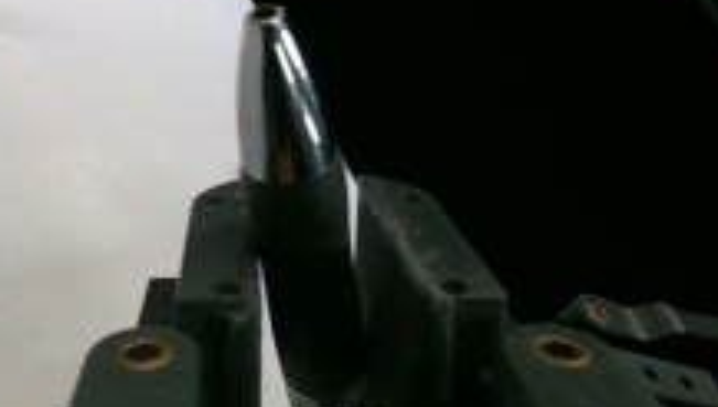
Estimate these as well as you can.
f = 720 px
Q: Can you tell me whether point [329, 282] or point [47, 61] is closer to the camera?
[A] point [329, 282]
[B] point [47, 61]
A: [A] point [329, 282]
Q: Checking: how far is point [315, 312] from point [28, 210]?
[A] 9.9cm
[B] 17.8cm
A: [B] 17.8cm
Q: how far apart point [200, 21] and point [564, 332]
[A] 19.3cm
[B] 41.5cm
A: [B] 41.5cm
